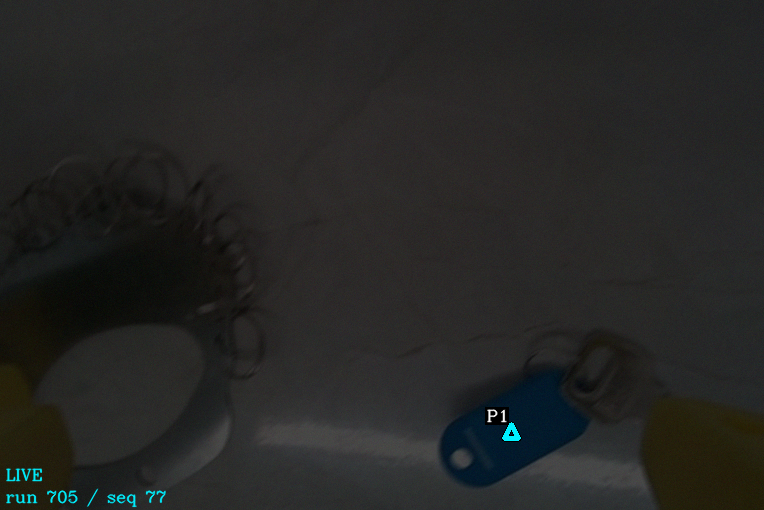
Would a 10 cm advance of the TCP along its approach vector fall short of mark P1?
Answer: No
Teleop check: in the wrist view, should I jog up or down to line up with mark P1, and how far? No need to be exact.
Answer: 6 cm down in the tool frame.
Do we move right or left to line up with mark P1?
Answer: The answer is right.
